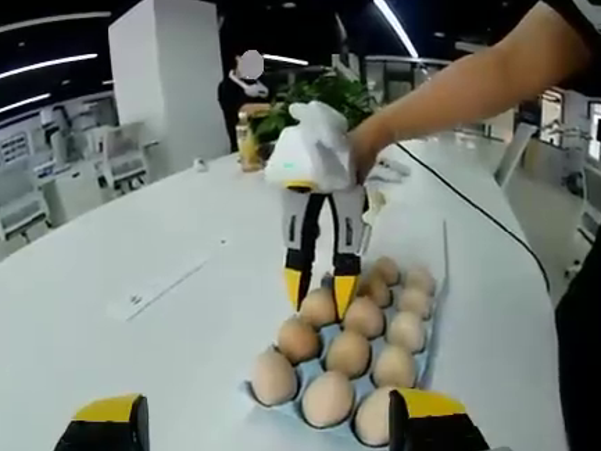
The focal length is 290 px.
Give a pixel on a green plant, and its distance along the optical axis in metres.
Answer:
[331,90], 0.765 metres

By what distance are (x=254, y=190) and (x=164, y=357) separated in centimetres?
57.3

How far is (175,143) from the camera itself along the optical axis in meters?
2.857

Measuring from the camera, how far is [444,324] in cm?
31.2

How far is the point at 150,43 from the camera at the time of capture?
2.401 meters

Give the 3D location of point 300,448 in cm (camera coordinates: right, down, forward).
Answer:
(0.6, 17.7, 18.7)

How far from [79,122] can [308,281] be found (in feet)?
20.364

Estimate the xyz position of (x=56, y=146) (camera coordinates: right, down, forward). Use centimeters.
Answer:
(-240.2, -90.0, 214.0)

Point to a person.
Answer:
[249,99]

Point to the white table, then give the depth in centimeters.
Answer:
[60,351], 26.1 centimeters

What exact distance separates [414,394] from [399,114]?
1.030ft

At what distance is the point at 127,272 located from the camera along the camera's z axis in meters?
0.436

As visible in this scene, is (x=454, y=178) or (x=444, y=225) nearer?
(x=444, y=225)

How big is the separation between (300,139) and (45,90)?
6.285 m

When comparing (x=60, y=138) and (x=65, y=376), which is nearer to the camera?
(x=65, y=376)

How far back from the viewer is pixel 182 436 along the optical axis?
7.49 inches

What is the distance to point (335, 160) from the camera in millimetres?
264

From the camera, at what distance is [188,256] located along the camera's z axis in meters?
0.484

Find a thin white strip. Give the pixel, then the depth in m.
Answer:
(174, 279), 0.416 m

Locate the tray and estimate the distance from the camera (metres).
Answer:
[293,410], 0.198 metres

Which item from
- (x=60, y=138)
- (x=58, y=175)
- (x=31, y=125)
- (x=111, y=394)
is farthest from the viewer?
(x=31, y=125)

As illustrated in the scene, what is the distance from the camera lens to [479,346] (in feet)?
0.897
